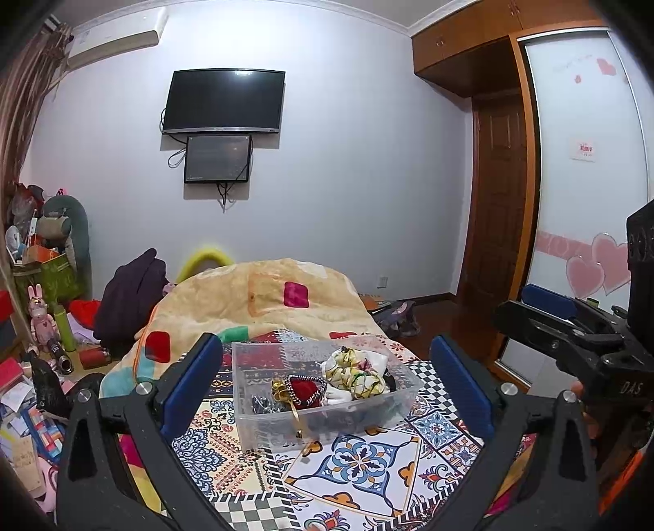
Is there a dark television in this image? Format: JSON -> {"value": true}
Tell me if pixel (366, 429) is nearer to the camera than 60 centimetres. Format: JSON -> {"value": true}
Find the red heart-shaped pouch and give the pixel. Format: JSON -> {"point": [305, 389]}
